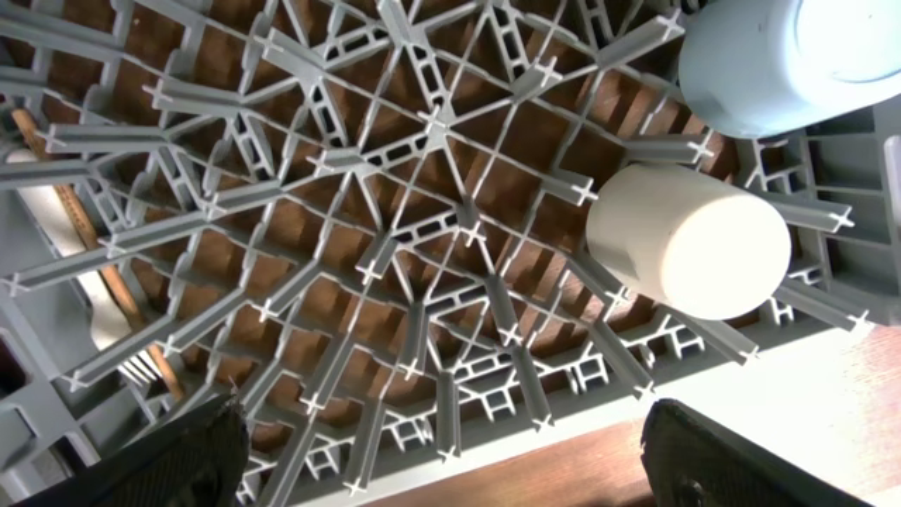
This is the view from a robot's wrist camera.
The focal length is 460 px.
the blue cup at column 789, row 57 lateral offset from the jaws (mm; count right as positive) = 119
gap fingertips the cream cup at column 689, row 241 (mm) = 149
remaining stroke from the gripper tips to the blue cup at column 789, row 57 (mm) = 101
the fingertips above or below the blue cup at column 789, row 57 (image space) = below
